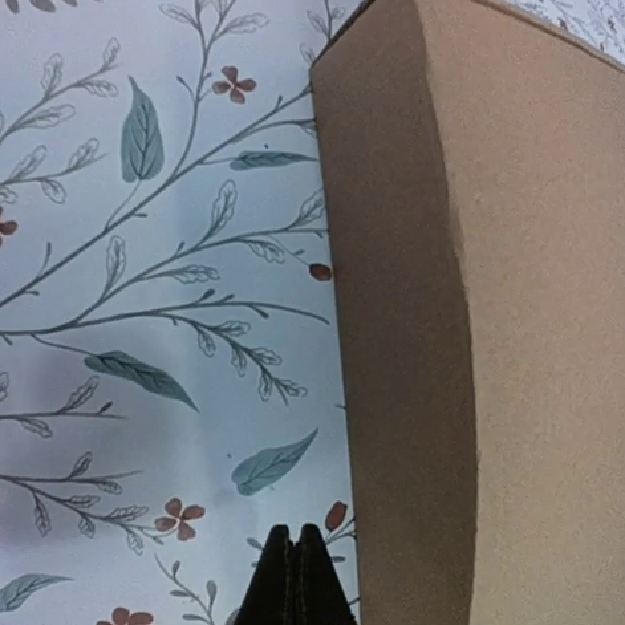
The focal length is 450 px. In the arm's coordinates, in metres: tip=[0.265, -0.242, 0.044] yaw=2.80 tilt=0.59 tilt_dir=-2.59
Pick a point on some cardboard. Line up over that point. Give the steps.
Cardboard: pixel (514, 206)
Spot straight below the gripper: (238, 482)
Gap right in the picture: about 0.051 m
Gap up in the picture: about 0.078 m
Picture right, in the arm's axes = (cos(yaw), sin(yaw)) = (cos(2.80), sin(2.80)) = (-0.942, 0.335)
Picture up, in the arm's axes = (-sin(yaw), cos(yaw)) = (-0.335, -0.942)
Move = gap right * picture right + gap up * picture up = 0.051 * (-0.942, 0.335) + 0.078 * (-0.335, -0.942) = (-0.074, -0.056) m
New position = tip + move = (0.265, -0.242) + (-0.074, -0.056) = (0.191, -0.298) m
Length of the move = sqrt((-0.074)^2 + (-0.056)^2) = 0.093 m
Lined up to begin with (within 0.02 m)? 0.093 >= 0.02, so no
